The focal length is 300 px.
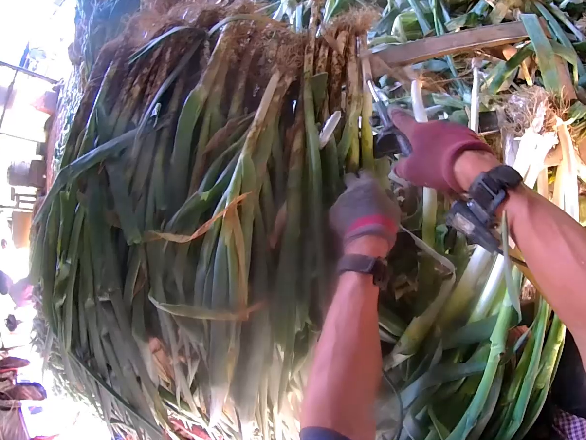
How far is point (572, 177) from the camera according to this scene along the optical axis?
282mm

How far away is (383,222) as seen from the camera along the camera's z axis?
1.196ft

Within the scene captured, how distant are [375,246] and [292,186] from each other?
0.573 ft

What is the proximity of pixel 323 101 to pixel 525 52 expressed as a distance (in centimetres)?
40.4

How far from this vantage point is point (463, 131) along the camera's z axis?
287 millimetres

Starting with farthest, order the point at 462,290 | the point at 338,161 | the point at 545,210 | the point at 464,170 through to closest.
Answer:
the point at 338,161 → the point at 462,290 → the point at 464,170 → the point at 545,210

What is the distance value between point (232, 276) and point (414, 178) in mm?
263

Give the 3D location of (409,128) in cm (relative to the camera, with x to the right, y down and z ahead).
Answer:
(13.8, -11.2, 32.7)

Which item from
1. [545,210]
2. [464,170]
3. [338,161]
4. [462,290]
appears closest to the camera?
[545,210]

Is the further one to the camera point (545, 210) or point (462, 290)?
point (462, 290)

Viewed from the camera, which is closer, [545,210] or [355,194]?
[545,210]

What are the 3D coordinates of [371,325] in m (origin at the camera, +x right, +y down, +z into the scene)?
(0.083, 0.121, 0.315)

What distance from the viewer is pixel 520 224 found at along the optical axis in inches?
8.02

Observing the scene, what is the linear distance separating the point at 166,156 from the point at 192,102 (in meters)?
0.096

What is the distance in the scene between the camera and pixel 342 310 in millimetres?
314

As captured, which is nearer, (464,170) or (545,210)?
(545,210)

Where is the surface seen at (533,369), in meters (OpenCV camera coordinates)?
(0.266, 0.190, 0.233)

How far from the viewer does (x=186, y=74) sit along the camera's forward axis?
537mm

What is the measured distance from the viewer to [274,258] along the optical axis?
0.429 meters

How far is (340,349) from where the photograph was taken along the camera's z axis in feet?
0.931

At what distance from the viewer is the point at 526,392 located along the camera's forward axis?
228mm

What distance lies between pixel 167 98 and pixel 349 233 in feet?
1.371

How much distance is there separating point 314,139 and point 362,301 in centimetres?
25.8
